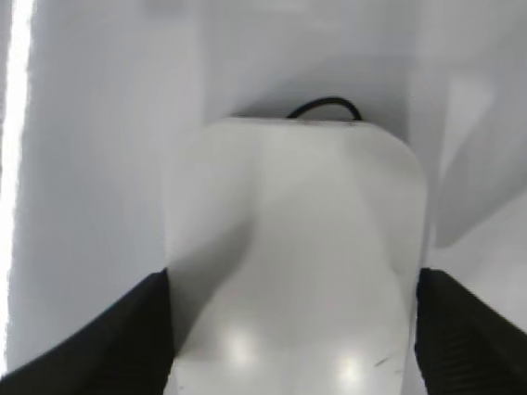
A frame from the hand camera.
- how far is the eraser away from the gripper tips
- 1.3 centimeters
